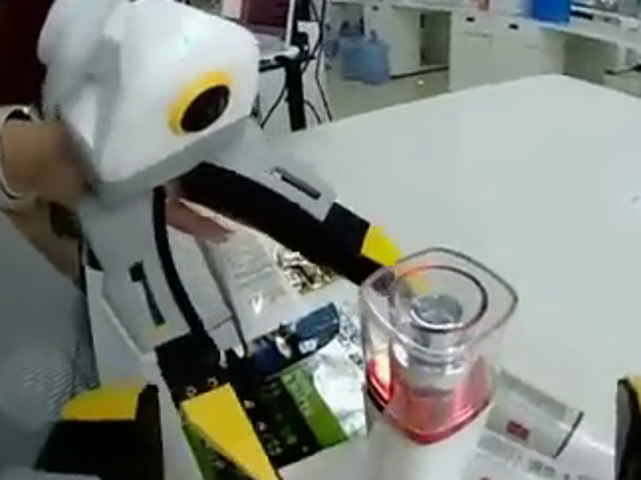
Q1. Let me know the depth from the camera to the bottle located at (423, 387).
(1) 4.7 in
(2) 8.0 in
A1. 1

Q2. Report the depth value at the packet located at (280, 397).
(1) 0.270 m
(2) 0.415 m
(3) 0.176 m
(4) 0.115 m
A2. 1

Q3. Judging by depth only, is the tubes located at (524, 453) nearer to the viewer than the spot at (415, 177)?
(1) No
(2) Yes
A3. 2

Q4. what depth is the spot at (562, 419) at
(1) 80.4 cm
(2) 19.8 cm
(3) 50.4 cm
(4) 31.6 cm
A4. 2

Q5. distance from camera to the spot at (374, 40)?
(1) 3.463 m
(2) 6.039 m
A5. 1

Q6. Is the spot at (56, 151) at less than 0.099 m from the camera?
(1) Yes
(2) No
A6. 2

